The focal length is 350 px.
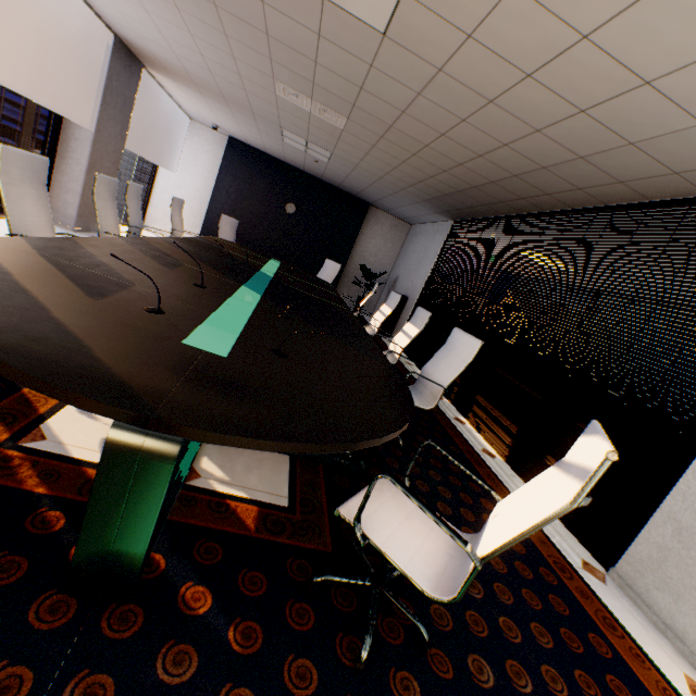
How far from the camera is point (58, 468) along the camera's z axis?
5.22 feet

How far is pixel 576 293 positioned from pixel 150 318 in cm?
412

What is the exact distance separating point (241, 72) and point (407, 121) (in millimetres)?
2377

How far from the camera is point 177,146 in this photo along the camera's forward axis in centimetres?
892

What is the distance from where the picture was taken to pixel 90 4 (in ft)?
14.6

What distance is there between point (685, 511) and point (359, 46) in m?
4.28

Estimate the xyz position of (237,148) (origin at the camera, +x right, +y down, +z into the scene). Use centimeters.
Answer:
(-284, -513, 895)

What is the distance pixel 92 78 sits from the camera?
523 cm

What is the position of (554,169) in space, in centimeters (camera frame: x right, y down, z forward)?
(210, -182, 355)

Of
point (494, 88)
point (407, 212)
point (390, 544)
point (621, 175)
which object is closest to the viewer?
point (390, 544)

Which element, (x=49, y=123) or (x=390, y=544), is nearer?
(x=390, y=544)

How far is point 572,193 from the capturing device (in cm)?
389

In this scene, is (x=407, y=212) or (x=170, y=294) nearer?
(x=170, y=294)

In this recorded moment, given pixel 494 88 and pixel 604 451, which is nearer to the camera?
pixel 604 451

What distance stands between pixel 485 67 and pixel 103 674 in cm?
377

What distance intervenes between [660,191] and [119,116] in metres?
7.65

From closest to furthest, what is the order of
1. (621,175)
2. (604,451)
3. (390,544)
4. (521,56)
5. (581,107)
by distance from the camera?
(604,451)
(390,544)
(521,56)
(581,107)
(621,175)

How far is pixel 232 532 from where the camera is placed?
5.40 feet

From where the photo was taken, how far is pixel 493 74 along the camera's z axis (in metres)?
2.57

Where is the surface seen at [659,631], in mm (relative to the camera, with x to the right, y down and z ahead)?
(2018, 1835, 2254)

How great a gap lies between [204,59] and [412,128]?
3.01 meters

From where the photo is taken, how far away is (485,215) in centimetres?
618

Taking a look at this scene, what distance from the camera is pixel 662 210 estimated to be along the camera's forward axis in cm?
325
